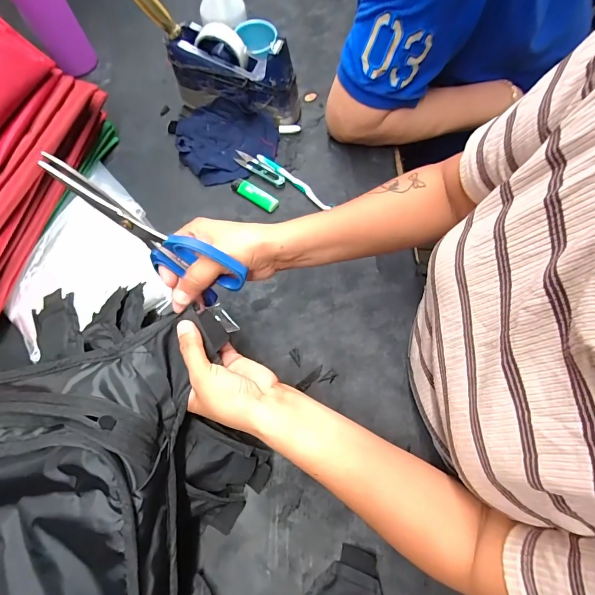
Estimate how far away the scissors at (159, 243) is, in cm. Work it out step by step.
Opposite edges: (38, 163), (246, 281)
Physical size parallel to the image plane ~ 20.6 cm
Size in the image = sqrt((246 - 38)**2 + (281 - 163)**2) = 239 px
Focal length ~ 350 px
Distance = focal length * physical size / size in the image = 350 * 20.6 / 239 = 30.2 cm
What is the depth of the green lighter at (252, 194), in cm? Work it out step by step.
Opposite edges: (232, 182), (276, 208)
Physical size parallel to the image plane ~ 7.9 cm
Size in the image = sqrt((276 - 232)**2 + (208 - 182)**2) = 51 px
Distance = focal length * physical size / size in the image = 350 * 7.9 / 51 = 54.2 cm
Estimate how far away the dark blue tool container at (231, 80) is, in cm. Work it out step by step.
Opposite edges: (168, 59), (296, 80)
Physical size parallel to the image plane ~ 21.2 cm
Size in the image = sqrt((296 - 168)**2 + (80 - 59)**2) = 130 px
Distance = focal length * physical size / size in the image = 350 * 21.2 / 130 = 57.1 cm
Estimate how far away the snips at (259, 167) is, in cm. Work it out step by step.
Opposite edges: (236, 152), (285, 182)
Physical size parallel to the image plane ~ 9.3 cm
Size in the image = sqrt((285 - 236)**2 + (182 - 152)**2) = 57 px
Distance = focal length * physical size / size in the image = 350 * 9.3 / 57 = 57.1 cm
